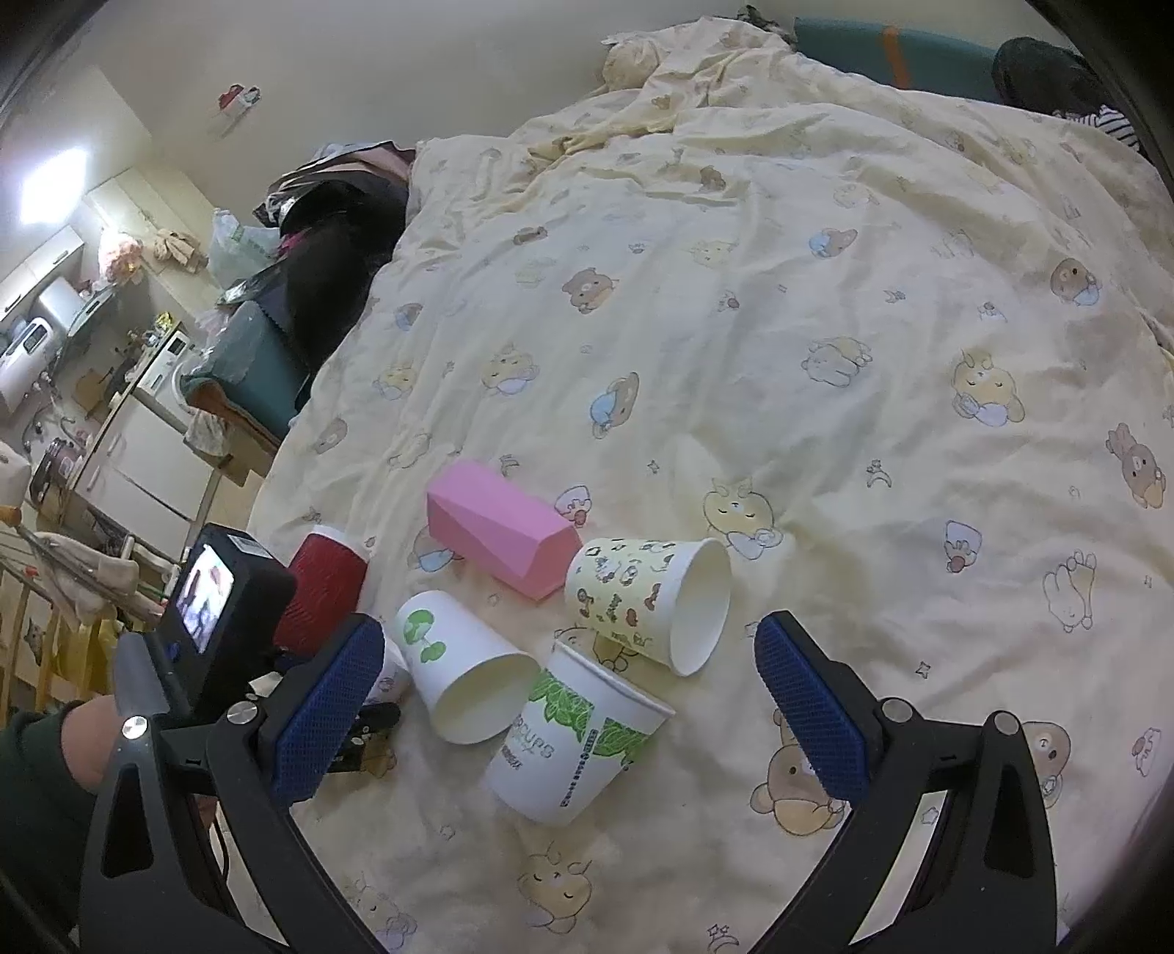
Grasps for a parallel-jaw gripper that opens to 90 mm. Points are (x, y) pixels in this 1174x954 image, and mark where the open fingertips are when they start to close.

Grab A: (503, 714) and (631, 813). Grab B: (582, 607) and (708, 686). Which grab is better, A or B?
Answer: A

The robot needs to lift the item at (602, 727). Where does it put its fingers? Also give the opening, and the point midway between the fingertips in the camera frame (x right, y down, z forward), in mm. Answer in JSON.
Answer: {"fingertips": [[514, 712], [629, 801]], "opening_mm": 79, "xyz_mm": [0, 133, 197]}

